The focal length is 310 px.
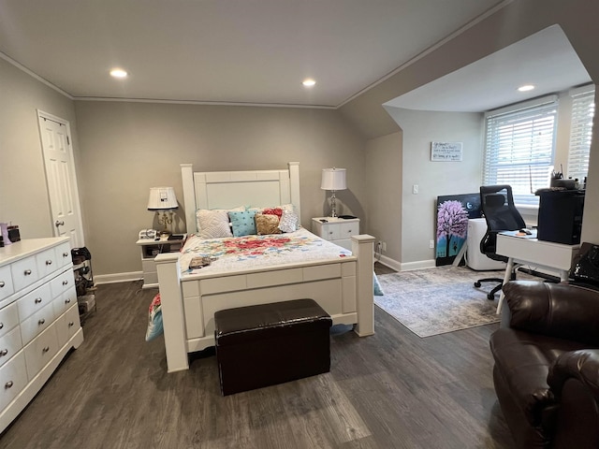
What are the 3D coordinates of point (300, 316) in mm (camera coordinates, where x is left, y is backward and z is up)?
(-9, -2016, -596)

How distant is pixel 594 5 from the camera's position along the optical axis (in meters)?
1.65

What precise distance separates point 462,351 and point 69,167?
14.5 feet

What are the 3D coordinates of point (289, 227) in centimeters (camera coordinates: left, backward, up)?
(12, -386, -4)

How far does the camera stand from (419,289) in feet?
11.9

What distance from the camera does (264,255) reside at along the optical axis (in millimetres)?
2625

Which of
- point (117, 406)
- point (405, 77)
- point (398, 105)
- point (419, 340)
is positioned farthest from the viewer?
point (398, 105)

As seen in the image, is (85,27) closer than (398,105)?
Yes

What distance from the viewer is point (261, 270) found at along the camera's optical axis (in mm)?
2262

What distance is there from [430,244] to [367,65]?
8.67ft

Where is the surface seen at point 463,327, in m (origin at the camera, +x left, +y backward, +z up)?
(-1.42, -2.70, -0.90)

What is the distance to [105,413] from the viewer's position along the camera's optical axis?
180cm

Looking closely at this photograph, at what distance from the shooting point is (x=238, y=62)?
2.83 metres

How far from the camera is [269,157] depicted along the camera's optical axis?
4512 millimetres

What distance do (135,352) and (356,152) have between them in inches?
155

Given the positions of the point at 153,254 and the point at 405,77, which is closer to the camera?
the point at 405,77

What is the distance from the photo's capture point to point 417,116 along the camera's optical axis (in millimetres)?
4082

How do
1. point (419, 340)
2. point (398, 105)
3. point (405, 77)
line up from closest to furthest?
point (419, 340) → point (405, 77) → point (398, 105)

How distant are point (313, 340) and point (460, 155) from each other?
363 cm

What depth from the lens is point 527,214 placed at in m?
3.98

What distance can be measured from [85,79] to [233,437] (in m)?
3.52

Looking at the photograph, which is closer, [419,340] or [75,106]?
[419,340]

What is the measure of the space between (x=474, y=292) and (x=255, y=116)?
357cm
